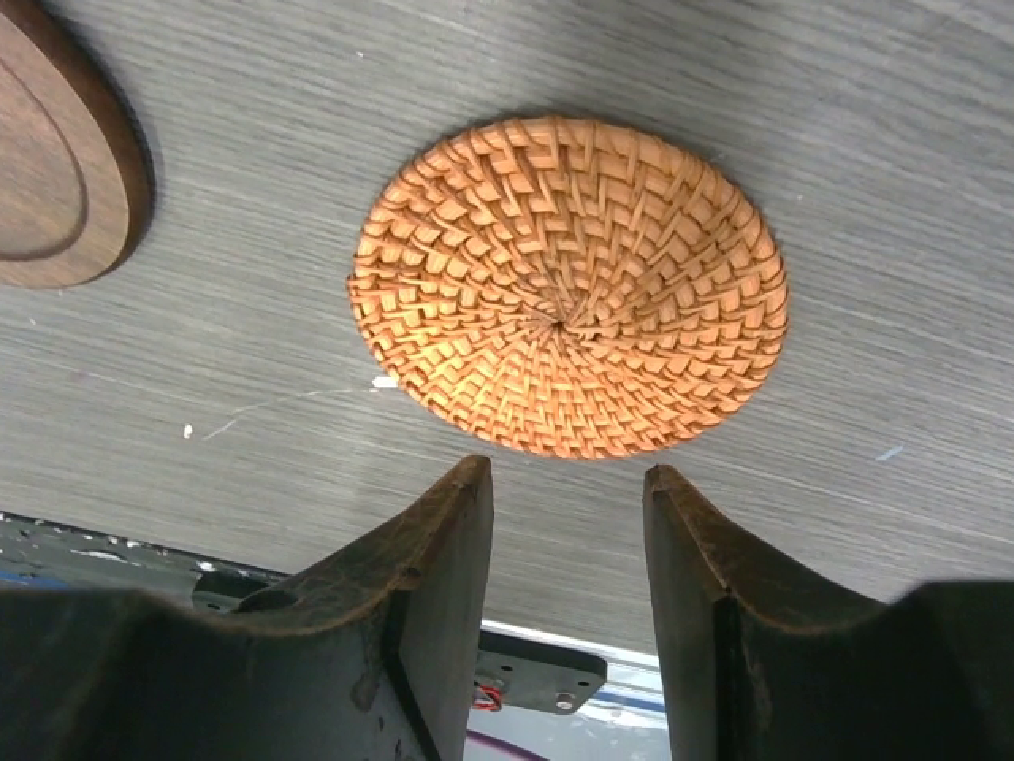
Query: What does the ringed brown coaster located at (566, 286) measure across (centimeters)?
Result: 10.3 cm
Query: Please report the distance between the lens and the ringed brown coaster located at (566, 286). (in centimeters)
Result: 16.1 cm
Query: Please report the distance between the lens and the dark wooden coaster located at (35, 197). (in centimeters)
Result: 15.5 cm
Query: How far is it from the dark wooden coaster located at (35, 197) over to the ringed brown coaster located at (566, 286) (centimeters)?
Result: 12.3 cm
